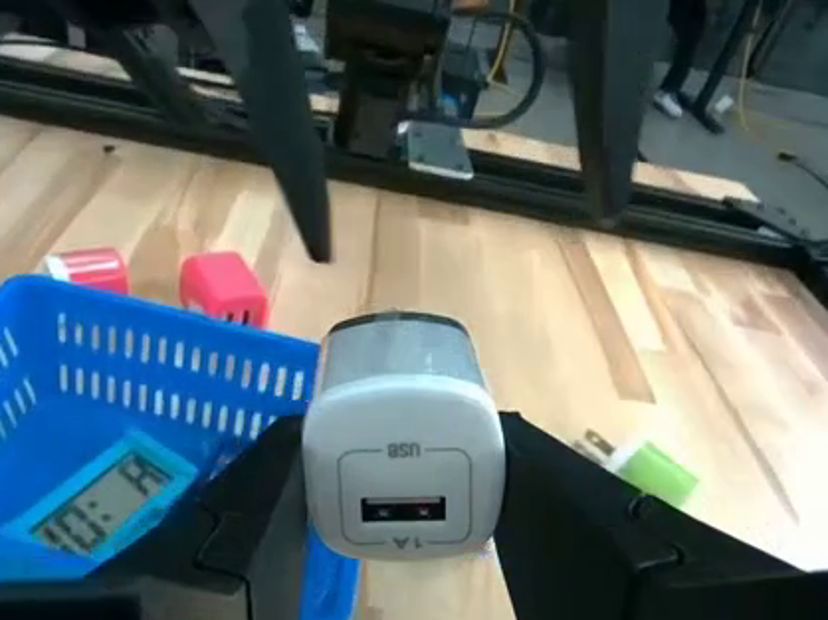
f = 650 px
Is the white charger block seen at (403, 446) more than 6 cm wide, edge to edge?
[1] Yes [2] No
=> 2
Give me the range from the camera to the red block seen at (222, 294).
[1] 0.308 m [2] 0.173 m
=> 1
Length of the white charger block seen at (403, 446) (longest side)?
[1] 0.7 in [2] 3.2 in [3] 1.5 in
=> 3
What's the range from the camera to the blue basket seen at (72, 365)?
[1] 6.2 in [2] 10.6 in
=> 2
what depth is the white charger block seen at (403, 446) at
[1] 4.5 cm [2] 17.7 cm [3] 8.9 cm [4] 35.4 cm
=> 3
